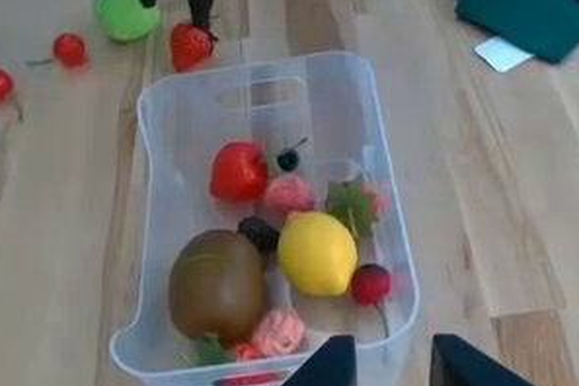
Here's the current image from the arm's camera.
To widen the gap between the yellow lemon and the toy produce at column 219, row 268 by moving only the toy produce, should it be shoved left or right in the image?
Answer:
Left.
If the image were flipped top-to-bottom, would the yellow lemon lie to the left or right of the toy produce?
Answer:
Right.
